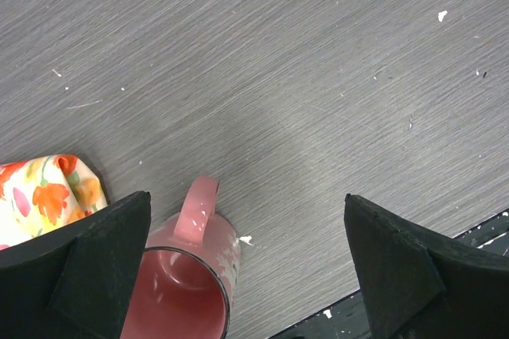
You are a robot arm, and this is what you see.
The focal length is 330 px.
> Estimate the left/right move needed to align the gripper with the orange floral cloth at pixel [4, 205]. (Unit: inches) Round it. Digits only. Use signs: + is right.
-8
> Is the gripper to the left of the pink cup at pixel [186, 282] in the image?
Nope.
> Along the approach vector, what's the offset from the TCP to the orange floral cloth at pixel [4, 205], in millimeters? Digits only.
68
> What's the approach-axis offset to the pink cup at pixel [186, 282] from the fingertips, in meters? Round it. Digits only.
0.03
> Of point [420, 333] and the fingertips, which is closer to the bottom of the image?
Point [420, 333].
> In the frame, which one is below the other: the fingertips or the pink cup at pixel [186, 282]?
The pink cup at pixel [186, 282].
